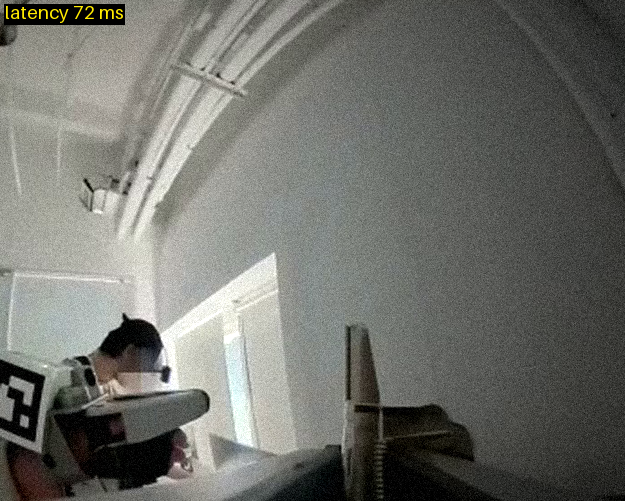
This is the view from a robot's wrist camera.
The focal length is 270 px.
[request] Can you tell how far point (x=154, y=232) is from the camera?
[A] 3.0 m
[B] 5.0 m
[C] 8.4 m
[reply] [A]
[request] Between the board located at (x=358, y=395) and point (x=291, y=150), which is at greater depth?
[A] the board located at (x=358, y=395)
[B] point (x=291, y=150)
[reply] [B]
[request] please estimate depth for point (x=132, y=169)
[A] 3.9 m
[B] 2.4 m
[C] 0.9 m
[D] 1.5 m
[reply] [B]
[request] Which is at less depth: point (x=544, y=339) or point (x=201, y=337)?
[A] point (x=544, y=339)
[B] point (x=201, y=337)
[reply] [A]
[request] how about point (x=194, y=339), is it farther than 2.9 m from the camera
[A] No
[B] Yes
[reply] [A]
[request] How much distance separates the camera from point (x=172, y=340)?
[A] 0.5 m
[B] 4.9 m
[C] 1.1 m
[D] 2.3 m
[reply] [D]
